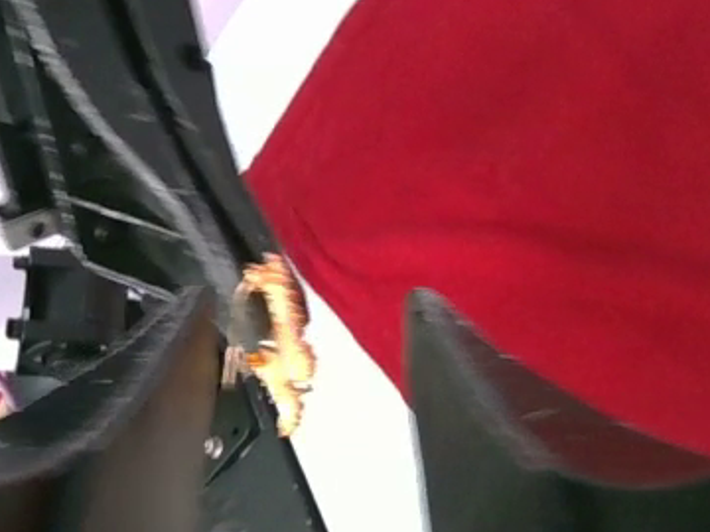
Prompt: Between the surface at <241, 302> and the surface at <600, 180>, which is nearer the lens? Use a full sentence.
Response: The surface at <600, 180> and the surface at <241, 302> differ in depth, and the closer of them is the surface at <241, 302>.

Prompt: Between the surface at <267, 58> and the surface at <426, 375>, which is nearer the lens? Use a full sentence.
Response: The surface at <426, 375> and the surface at <267, 58> differ in depth, and the closer of them is the surface at <426, 375>.

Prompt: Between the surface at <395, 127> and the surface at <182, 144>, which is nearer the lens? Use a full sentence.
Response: The surface at <182, 144> and the surface at <395, 127> differ in depth, and the closer of them is the surface at <182, 144>.

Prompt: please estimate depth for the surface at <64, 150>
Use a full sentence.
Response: The range from the camera to the surface at <64, 150> is 23 centimeters.

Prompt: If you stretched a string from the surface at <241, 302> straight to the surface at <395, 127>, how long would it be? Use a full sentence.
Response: distance from the surface at <241, 302> to the surface at <395, 127> is roughly 32 centimeters

